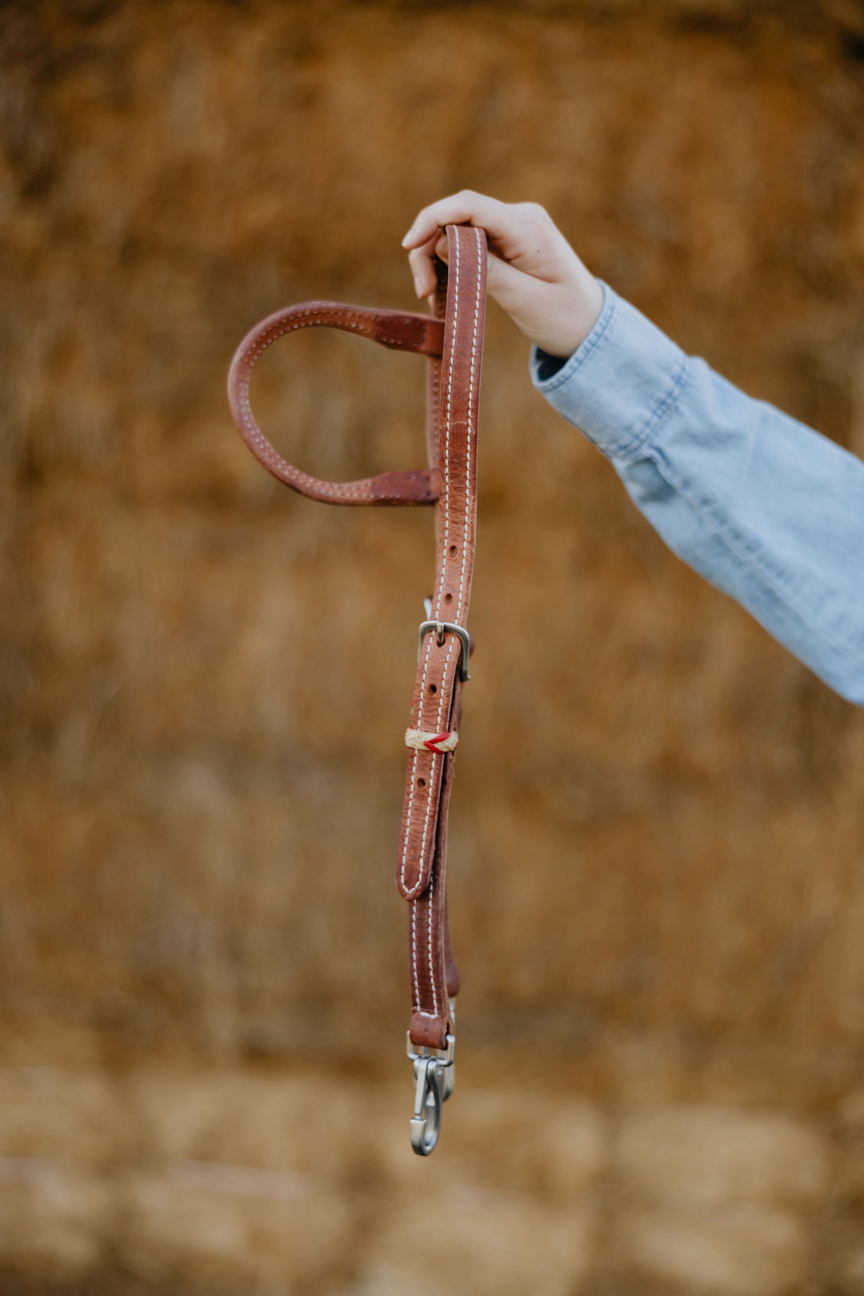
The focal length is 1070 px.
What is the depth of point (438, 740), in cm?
52.0
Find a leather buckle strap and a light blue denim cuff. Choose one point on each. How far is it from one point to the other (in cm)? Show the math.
Leather buckle strap: pixel (442, 608), depth ~ 53.3 cm
Light blue denim cuff: pixel (618, 380), depth ~ 57.4 cm
Gap in the image plane ~ 15.5 cm
Depth gap = 57.4 - 53.3 = 4.1 cm
Distance = sqrt(gap in the image plane**2 + depth gap**2) = sqrt(15.5**2 + 4.1**2) = 16.0 cm
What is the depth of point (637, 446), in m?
0.581
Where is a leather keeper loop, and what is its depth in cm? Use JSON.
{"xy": [350, 323], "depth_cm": 58.3}
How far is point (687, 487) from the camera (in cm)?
58.4
